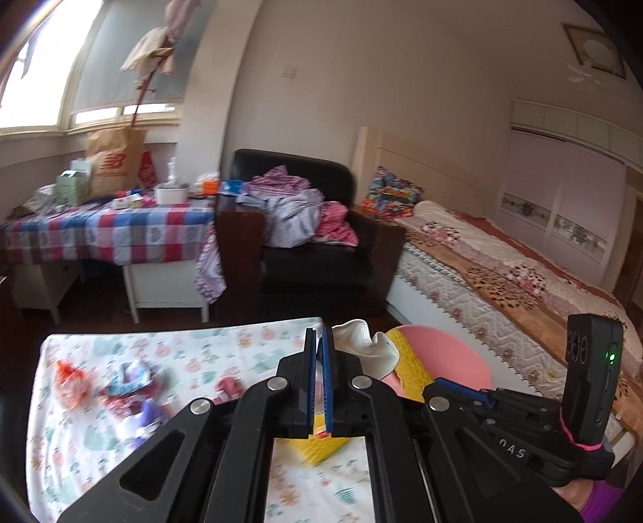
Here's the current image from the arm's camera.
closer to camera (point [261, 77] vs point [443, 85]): point [261, 77]
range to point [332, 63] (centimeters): 127.7
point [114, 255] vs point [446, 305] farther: point [446, 305]
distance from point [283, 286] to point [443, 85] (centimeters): 233.4
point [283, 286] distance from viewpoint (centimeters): 103.0
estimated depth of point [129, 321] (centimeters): 90.2
